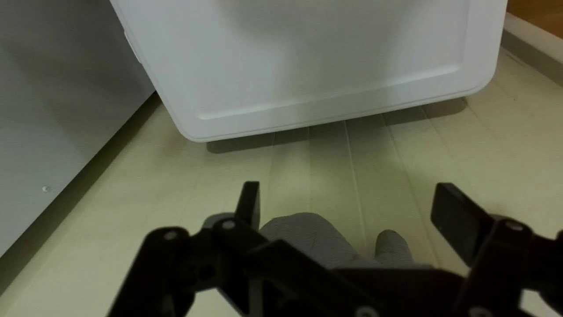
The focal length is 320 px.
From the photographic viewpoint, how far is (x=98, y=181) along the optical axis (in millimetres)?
799

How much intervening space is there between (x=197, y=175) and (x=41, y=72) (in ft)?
1.248

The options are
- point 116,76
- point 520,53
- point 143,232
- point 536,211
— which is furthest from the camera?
point 116,76

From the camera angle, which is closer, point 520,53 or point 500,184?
point 500,184

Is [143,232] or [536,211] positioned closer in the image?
[536,211]

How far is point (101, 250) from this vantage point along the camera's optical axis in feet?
1.949

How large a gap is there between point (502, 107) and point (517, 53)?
24.4 cm

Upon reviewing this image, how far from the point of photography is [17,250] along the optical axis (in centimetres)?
65.0

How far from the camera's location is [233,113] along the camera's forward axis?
60.3cm

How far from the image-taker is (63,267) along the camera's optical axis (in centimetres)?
58.3

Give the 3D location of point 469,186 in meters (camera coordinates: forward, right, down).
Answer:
(0.516, 0.295, 0.043)

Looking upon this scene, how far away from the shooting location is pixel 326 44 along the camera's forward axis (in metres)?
0.518

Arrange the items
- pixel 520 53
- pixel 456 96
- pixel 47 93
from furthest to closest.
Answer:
pixel 520 53 → pixel 47 93 → pixel 456 96

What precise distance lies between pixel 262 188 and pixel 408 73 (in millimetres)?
333

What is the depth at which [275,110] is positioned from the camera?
0.591 meters

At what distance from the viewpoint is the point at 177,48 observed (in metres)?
0.537

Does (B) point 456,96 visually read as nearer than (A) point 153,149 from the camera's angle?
Yes

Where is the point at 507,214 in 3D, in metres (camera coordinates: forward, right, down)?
(0.460, 0.318, 0.078)

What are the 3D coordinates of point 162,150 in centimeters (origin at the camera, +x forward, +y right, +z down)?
(85.1, -32.1, -2.4)

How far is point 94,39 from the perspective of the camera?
82.9 cm

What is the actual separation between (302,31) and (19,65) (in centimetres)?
55.4

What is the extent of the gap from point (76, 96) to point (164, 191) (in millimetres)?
317

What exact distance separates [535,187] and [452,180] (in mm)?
110
